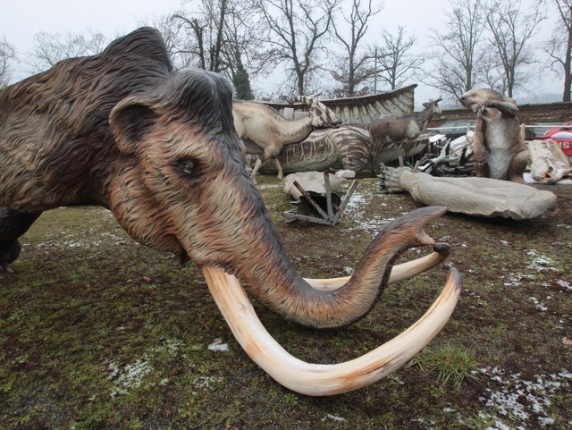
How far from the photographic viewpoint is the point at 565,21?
2311cm

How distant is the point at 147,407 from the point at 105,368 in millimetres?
367

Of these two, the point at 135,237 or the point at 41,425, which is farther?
the point at 135,237

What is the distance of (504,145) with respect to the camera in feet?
19.5

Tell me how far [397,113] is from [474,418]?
1098cm

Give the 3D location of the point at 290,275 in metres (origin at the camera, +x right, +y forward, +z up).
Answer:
(0.02, 1.54, -0.25)

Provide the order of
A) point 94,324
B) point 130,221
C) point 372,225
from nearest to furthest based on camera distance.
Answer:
1. point 130,221
2. point 94,324
3. point 372,225

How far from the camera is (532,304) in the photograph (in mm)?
2334

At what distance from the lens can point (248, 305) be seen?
5.05 ft

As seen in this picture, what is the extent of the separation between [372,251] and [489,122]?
18.8 feet

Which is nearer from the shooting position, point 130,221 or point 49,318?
point 130,221

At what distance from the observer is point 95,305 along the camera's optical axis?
7.61ft

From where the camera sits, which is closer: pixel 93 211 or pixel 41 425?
pixel 41 425

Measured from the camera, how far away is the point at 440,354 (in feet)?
5.65

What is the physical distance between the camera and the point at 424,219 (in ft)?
4.42

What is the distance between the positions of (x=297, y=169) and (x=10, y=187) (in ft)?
24.8

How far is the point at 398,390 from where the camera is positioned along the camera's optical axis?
151cm

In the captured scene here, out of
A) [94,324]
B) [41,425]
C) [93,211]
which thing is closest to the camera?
[41,425]

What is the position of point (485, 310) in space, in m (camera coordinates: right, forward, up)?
(1.19, 2.25, -0.57)

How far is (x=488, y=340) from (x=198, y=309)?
5.17ft

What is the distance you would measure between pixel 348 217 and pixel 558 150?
547 centimetres

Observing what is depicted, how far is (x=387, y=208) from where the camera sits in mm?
5270

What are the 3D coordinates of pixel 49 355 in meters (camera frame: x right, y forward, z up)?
(-1.13, 1.80, -0.67)
